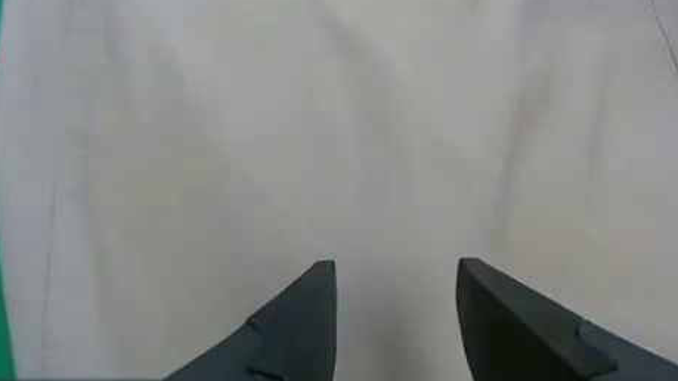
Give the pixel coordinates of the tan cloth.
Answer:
(364, 121)

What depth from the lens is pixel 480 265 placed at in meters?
0.101

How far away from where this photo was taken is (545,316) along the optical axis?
0.245 feet

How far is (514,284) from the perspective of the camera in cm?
8.9

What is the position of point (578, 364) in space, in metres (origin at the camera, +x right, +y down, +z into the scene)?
(0.031, 0.022, 0.060)

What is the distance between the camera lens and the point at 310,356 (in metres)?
0.073

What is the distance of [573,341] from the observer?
0.217 ft

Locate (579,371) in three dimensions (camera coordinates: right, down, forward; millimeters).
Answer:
(30, 23, 59)

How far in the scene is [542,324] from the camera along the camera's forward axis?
0.072 meters

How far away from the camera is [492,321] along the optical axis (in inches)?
3.25

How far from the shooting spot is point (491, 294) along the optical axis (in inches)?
3.28
